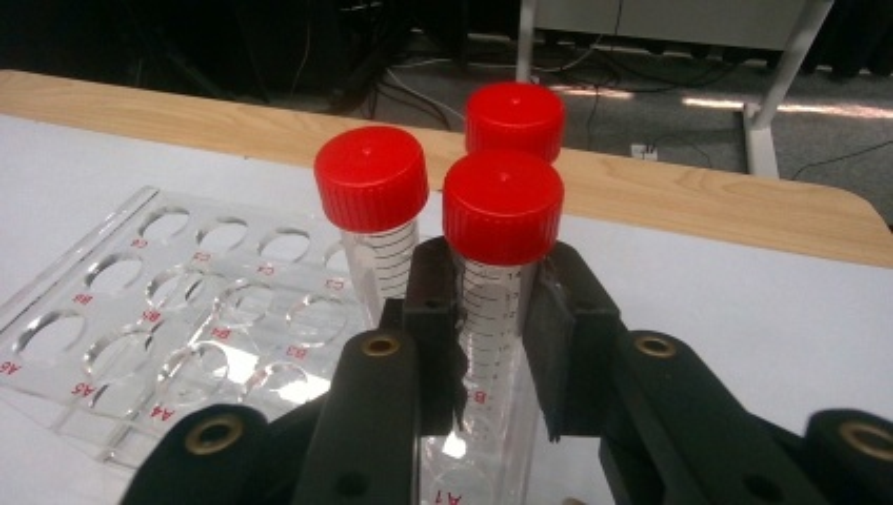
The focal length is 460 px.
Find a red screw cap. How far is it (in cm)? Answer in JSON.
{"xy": [517, 110], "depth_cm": 7.8}
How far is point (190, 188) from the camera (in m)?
0.291
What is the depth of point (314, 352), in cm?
12.4
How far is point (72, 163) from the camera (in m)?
0.317
